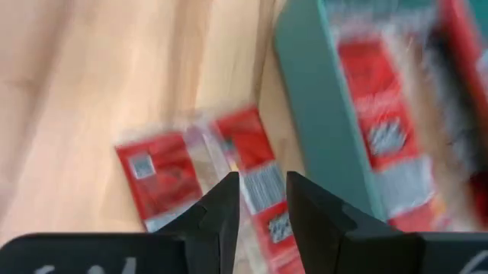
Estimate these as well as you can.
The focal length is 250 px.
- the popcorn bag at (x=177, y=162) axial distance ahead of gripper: 6 cm.
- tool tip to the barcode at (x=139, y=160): 10 cm.
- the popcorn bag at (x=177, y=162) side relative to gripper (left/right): Left.
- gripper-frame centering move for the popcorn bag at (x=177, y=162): 6 cm left / 2 cm down.
